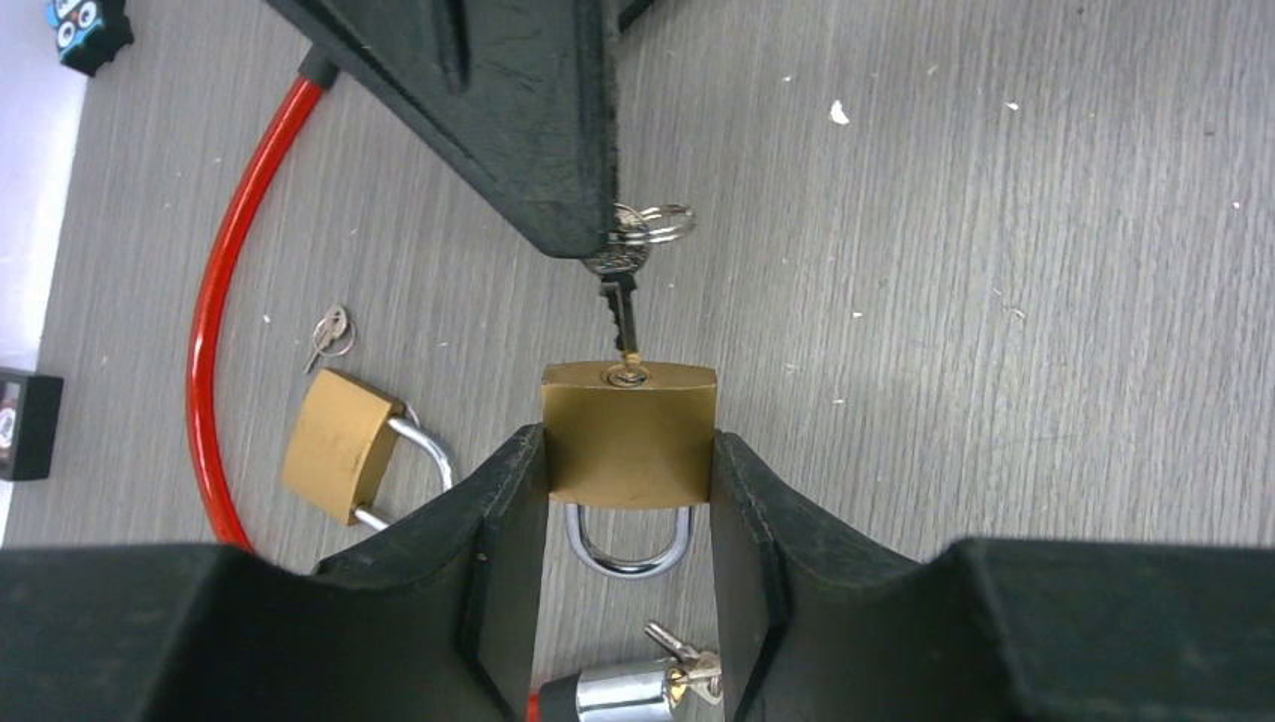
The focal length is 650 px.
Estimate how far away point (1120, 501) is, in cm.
21.9
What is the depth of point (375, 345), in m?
0.34
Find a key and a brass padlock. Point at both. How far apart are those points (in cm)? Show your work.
Key: at (330, 330), depth ≈ 34.9 cm
Brass padlock: at (630, 424), depth ≈ 13.4 cm
Gap across the image ≈ 16.7 cm
Depth gap = 34.9 − 13.4 = 21.5 cm
Straight-line distance = √(gap across the image² + depth gap²) = √(16.7² + 21.5²) = 27.2 cm
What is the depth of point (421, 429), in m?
0.32
